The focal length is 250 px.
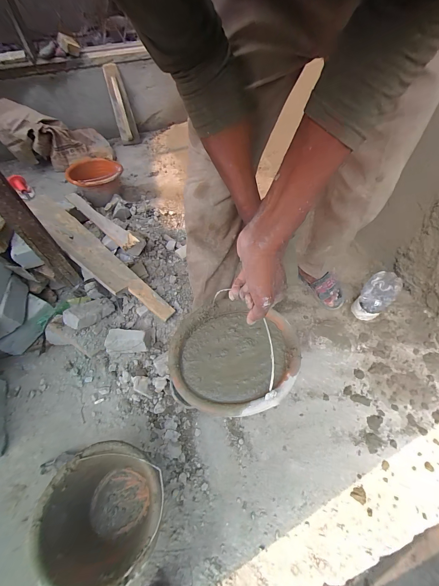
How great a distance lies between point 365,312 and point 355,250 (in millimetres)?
353

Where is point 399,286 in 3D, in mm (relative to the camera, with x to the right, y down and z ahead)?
(575, -21, 803)

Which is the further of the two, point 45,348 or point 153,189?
point 153,189

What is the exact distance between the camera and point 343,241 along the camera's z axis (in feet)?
2.69

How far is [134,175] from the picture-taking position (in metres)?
1.54

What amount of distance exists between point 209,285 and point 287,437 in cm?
50.6

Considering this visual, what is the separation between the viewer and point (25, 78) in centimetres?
143.9

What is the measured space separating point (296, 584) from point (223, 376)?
0.55 m

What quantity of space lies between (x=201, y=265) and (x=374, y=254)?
0.83m

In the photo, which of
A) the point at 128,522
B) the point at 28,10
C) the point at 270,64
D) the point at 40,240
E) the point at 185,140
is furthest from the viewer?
the point at 185,140

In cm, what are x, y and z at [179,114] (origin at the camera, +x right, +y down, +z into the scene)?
(-28.1, -125.4, 176.8)

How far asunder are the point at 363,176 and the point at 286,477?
2.582 feet

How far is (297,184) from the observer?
0.926 ft

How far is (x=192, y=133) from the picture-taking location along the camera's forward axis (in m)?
0.45

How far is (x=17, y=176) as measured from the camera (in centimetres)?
146.8

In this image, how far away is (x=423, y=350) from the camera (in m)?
0.89

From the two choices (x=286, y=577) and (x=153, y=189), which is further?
(x=153, y=189)

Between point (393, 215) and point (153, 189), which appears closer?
point (393, 215)

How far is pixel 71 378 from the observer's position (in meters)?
0.83

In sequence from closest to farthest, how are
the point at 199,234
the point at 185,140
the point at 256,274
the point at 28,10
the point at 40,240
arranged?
the point at 256,274 → the point at 199,234 → the point at 40,240 → the point at 28,10 → the point at 185,140

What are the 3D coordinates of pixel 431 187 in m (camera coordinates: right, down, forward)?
(0.670, -0.334, 0.796)

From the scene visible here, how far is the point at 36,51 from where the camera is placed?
137.4cm

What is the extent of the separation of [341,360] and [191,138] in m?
0.81
